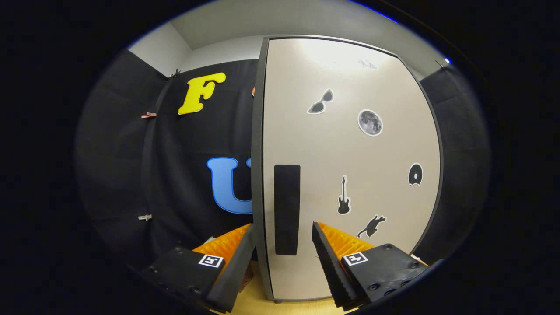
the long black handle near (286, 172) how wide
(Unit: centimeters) About 3.1 centimeters.
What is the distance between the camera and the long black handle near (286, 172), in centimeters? Roughly 16.6 centimeters.
